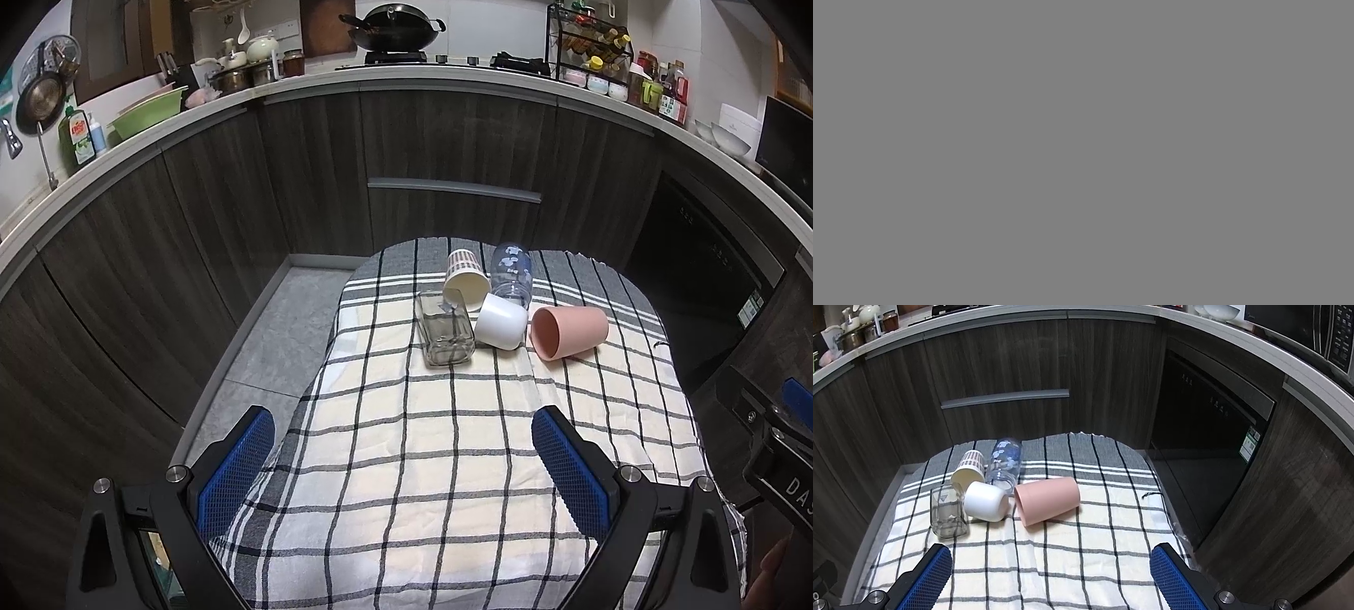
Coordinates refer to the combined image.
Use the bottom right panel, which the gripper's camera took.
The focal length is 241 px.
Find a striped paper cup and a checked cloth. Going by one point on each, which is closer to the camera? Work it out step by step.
Striped paper cup: pixel (969, 469), depth ≈ 45.5 cm
Checked cloth: pixel (1047, 598), depth ≈ 32.9 cm
Comparison: 32.9 < 45.5
Closer to the camera: checked cloth
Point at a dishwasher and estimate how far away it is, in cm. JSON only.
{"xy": [1203, 461], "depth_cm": 67.5}
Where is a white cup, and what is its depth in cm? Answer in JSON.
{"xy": [985, 501], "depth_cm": 41.0}
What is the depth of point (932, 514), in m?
0.436
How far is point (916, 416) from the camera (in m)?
1.043
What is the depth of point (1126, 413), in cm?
107.2
